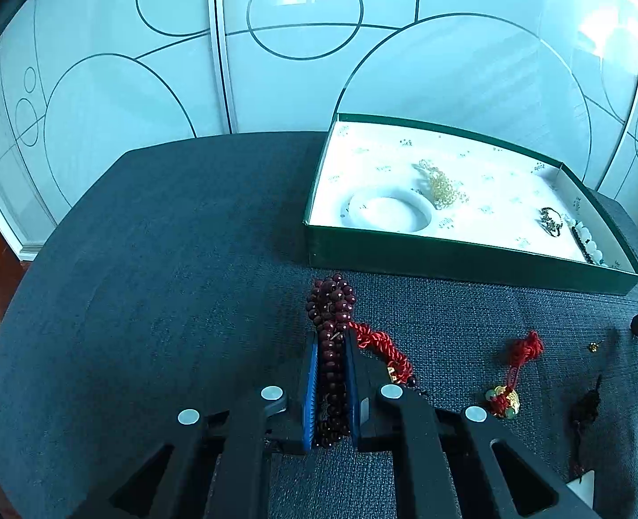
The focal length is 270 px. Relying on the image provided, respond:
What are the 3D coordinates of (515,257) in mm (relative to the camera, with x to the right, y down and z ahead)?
(123, -3, 138)

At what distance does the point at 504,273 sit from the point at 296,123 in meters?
0.342

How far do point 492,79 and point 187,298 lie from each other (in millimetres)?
446

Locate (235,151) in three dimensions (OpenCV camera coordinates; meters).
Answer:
(-0.102, -0.131, 0.302)

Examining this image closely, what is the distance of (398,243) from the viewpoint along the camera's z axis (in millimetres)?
146

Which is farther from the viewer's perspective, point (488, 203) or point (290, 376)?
point (488, 203)

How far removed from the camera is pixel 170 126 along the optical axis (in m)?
0.374

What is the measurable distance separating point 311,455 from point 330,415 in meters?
0.031

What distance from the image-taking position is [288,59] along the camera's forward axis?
0.296 meters

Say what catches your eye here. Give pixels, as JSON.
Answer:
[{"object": "white bangle", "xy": [389, 209]}, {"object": "dark red bead bracelet", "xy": [331, 306]}]

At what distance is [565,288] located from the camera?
0.151 meters

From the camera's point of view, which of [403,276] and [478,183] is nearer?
[403,276]

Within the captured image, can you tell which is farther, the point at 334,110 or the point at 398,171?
the point at 334,110

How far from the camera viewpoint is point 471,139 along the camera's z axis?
27.6 centimetres

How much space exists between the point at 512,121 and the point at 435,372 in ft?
1.327

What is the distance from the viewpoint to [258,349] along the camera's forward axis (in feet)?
0.455

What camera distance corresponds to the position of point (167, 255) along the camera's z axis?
18.9 cm

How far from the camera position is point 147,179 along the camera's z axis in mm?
276
